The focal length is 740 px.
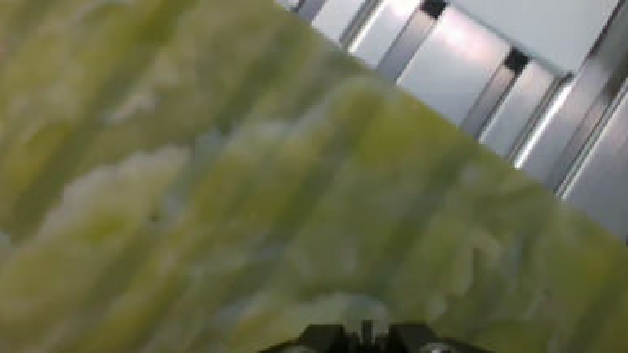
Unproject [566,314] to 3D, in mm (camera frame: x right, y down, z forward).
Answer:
(98, 54, 284)

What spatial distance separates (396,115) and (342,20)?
0.138 ft

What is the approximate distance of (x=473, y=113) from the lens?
11.18 inches

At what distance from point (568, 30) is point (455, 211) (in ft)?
0.28

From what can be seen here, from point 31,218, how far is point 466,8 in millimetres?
178

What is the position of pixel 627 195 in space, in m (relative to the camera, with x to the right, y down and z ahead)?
(0.125, 0.008, 0.287)

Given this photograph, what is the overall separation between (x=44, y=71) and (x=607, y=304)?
22.9 cm

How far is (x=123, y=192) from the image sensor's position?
27.6 cm

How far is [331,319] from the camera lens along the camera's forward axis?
279 millimetres

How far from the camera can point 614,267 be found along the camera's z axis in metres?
0.28

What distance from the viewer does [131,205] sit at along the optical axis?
276mm

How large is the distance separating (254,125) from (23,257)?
0.09 metres

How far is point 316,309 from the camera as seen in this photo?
0.28 meters

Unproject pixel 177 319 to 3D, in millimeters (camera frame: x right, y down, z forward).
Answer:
(-49, 51, 277)

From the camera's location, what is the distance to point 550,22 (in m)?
0.28

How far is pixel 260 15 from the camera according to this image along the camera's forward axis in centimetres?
27.9

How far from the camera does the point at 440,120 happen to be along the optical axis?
0.925 ft

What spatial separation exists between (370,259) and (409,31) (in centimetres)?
8.9
